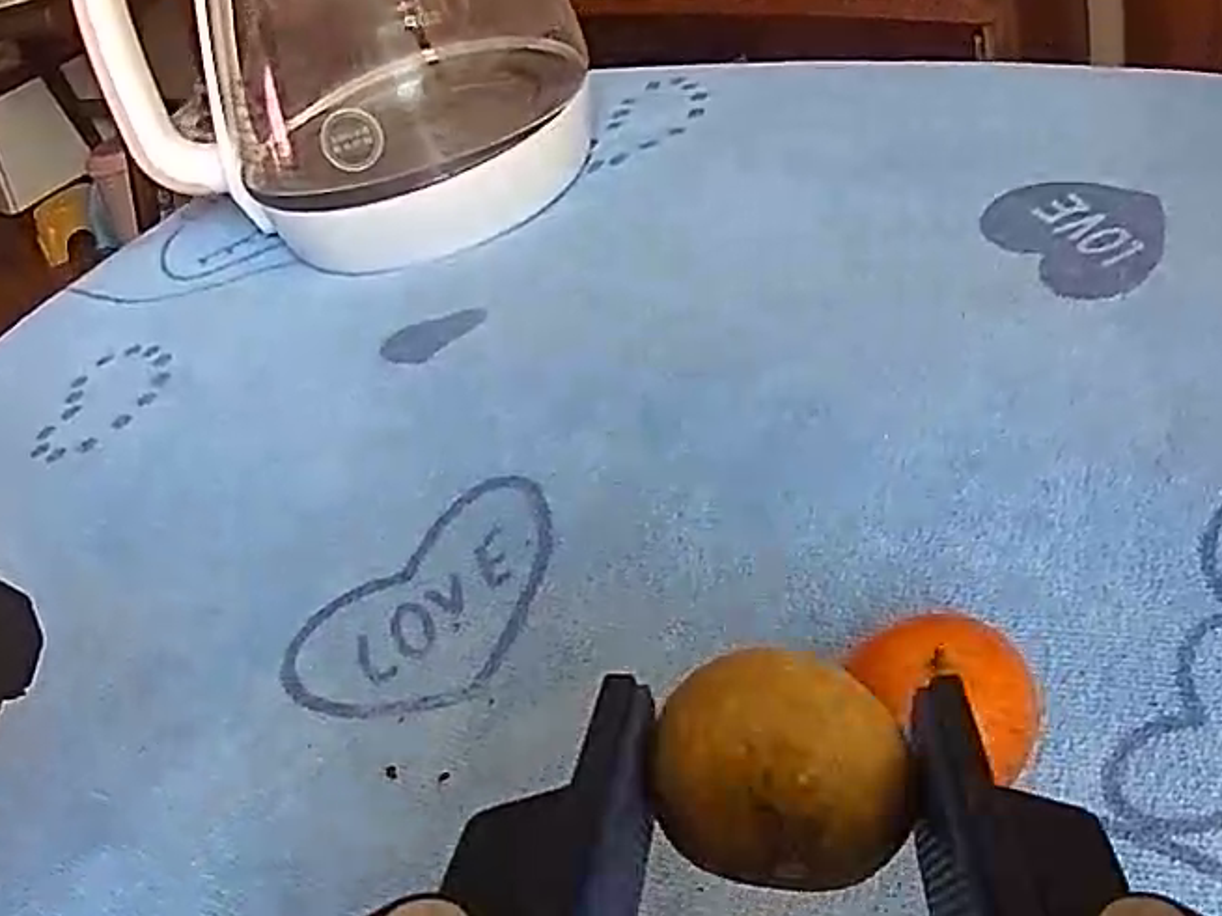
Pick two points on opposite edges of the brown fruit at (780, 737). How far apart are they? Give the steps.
True size ≈ 2.5 cm
Endpoints: (780, 650), (780, 885)
Apparent size = 885 − 650 = 235 px
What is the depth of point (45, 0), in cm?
173.3
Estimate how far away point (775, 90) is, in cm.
49.6
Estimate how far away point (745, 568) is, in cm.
26.7
